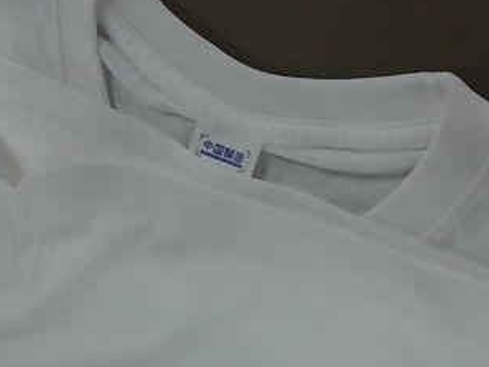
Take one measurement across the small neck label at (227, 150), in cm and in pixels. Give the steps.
True span: about 2.9 cm
Edges: (192, 137), (256, 161)
Span in pixels = sqrt((256 - 192)^2 + (161 - 137)^2) = 68 px
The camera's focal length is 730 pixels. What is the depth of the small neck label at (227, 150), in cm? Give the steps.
Distance from the camera = focal length * true span / span in pixels = 730 * 2.9 / 68 = 31.1 cm
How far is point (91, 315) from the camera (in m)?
0.318
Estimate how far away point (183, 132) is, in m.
0.301
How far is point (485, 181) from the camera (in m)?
0.268
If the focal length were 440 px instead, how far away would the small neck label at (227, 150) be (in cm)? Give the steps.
Distance from the camera = focal length * true span / span in pixels = 440 * 2.9 / 68 = 18.8 cm
